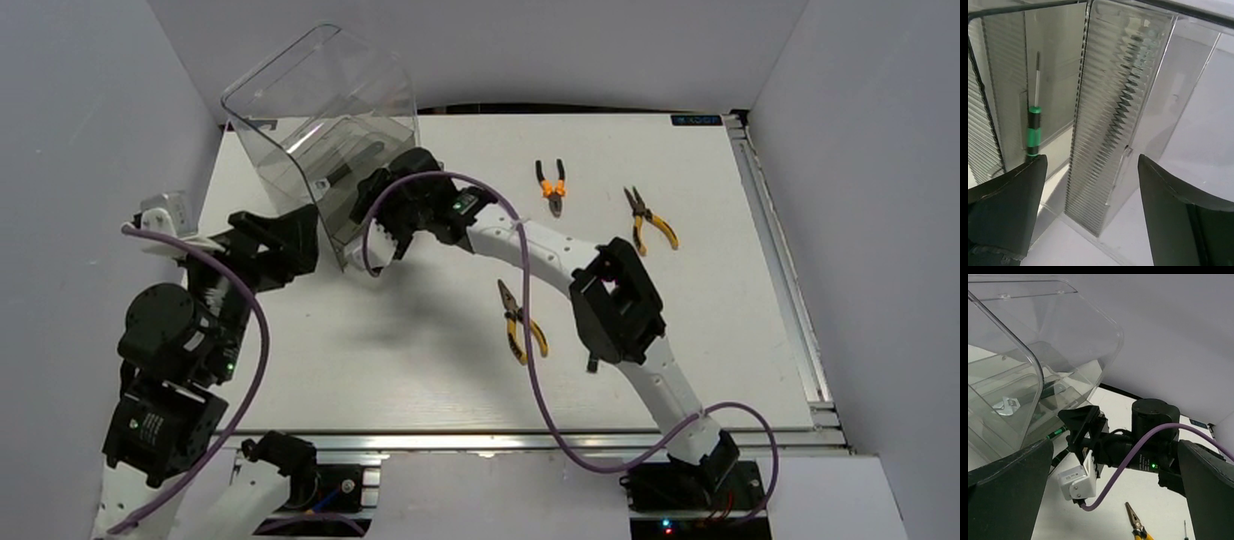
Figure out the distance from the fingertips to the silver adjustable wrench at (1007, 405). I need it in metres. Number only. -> 0.281
